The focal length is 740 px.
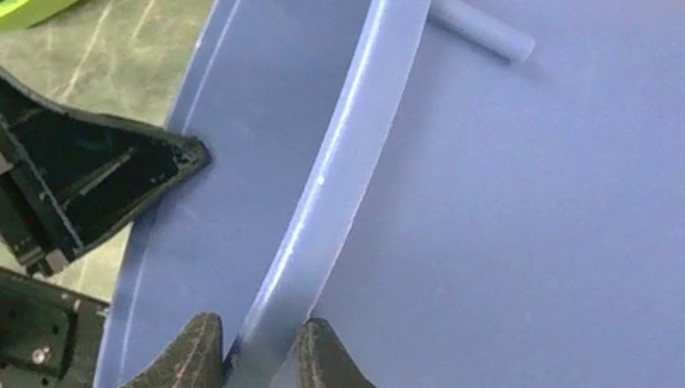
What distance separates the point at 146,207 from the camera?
0.340m

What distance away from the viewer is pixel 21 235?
28.5 cm

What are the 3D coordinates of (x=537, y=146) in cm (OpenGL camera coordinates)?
(4.0, 1.0, -15.8)

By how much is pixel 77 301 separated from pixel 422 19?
0.439 m

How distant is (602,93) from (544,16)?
0.021 meters

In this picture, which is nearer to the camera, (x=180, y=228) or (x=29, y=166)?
(x=29, y=166)

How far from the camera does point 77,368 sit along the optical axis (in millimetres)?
502

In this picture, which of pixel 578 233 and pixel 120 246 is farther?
pixel 120 246

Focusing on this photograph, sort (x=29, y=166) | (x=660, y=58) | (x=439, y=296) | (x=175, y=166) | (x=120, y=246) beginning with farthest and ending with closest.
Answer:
(x=120, y=246)
(x=175, y=166)
(x=29, y=166)
(x=660, y=58)
(x=439, y=296)

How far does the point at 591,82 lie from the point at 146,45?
16.17 inches

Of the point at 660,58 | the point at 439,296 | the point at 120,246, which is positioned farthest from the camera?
the point at 120,246

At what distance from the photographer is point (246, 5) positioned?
34.0 centimetres

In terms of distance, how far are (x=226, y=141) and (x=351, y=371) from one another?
0.262m

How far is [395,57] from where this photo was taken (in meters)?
0.138

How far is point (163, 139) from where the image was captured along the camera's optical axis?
13.36 inches

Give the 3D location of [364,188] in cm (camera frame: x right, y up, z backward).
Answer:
(0.4, 0.1, -13.8)

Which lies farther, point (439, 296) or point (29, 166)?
point (29, 166)

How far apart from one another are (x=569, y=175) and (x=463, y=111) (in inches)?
1.11

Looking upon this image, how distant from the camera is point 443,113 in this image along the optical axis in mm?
150

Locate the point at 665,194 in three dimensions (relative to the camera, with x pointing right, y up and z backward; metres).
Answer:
(0.071, 0.000, -0.169)

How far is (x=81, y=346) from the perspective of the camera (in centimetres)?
50.3

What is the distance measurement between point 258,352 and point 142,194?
0.706 feet

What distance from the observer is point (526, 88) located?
15.8 cm
